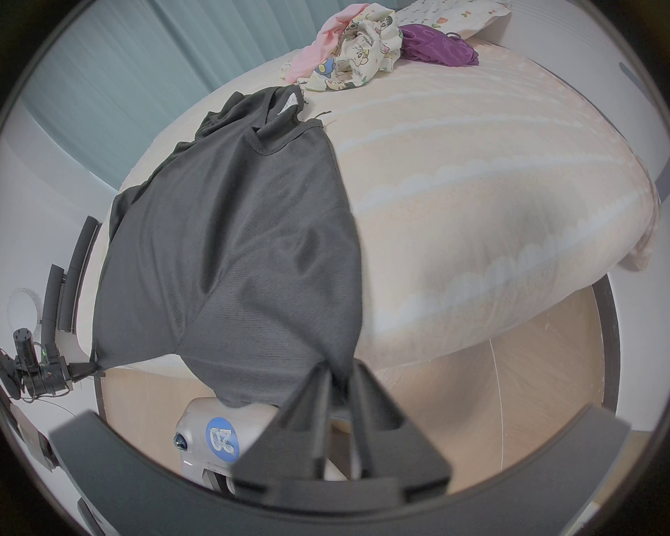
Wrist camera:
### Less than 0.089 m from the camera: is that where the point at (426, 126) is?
No.

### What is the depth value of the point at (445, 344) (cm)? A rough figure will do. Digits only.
10

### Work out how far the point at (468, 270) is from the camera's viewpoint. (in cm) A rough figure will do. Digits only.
9

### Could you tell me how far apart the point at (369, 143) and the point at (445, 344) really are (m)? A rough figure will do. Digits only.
0.17

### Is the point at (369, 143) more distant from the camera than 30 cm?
No.

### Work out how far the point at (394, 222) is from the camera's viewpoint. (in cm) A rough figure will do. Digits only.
11

